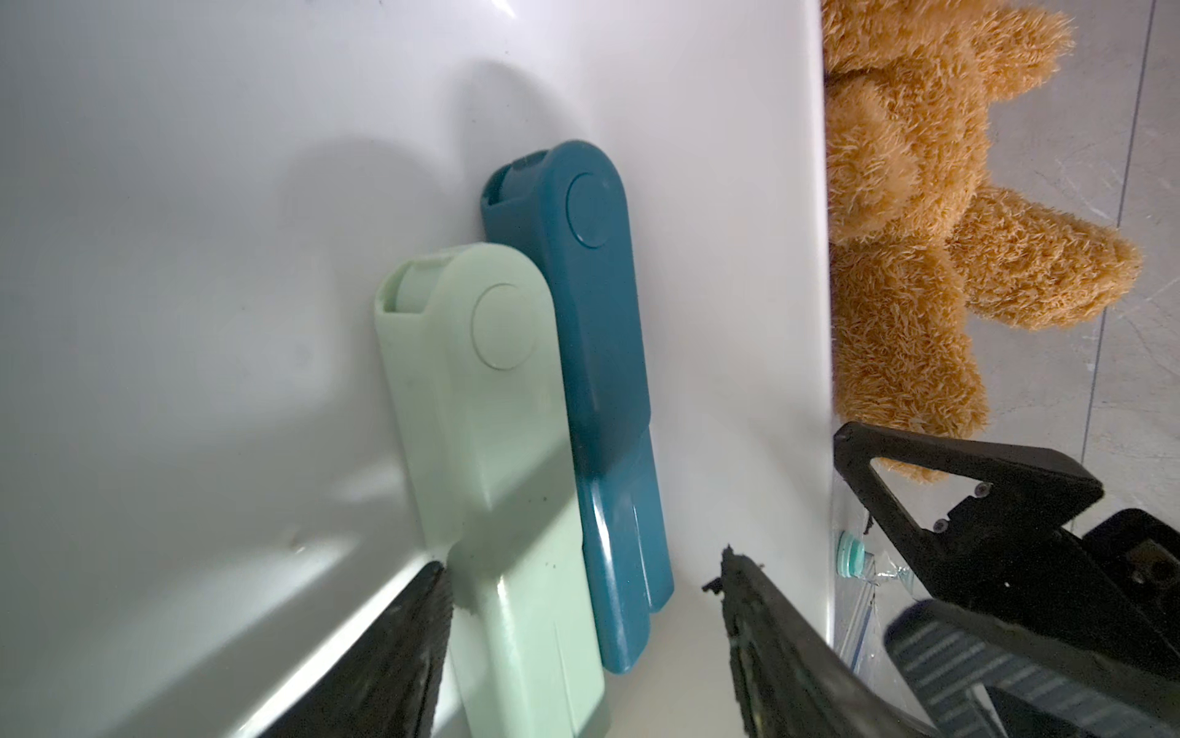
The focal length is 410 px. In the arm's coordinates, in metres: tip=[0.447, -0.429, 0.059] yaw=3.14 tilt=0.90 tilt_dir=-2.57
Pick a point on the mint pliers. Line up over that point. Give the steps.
Mint pliers: at (486, 410)
Where the gripper would land: (571, 577)
Error right in the picture ≈ -0.025 m
Error up in the picture ≈ 0.041 m
Picture right, in the arm's axes = (cos(yaw), sin(yaw)) = (cos(3.14), sin(3.14)) = (-1.000, 0.002)
Picture up, in the arm's axes = (-sin(yaw), cos(yaw)) = (-0.002, -1.000)
Move = error right × picture right + error up × picture up = -0.025 × (-1.000, 0.002) + 0.041 × (-0.002, -1.000) = (0.025, -0.041) m
Target = tip + move = (0.447, -0.429) + (0.025, -0.041) = (0.472, -0.470) m
Length of the move = √(0.025² + (-0.041)²) = 0.048 m
Lined up before moving (within 0.02 m)? 0.048 ≥ 0.02, so no
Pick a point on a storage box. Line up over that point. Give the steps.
Storage box: at (753, 191)
Where the gripper would land: (571, 577)
Error right in the picture ≈ 0.026 m
Error up in the picture ≈ 0.084 m
Picture right, in the arm's axes = (cos(yaw), sin(yaw)) = (cos(3.14), sin(3.14)) = (-1.000, 0.002)
Picture up, in the arm's axes = (-sin(yaw), cos(yaw)) = (-0.002, -1.000)
Move = error right × picture right + error up × picture up = 0.026 × (-1.000, 0.002) + 0.084 × (-0.002, -1.000) = (-0.026, -0.084) m
Target = tip + move = (0.447, -0.429) + (-0.026, -0.084) = (0.421, -0.513) m
Length of the move = √((-0.026)² + (-0.084)²) = 0.088 m
Lined up before moving (within 0.02 m)? 0.088 ≥ 0.02, so no
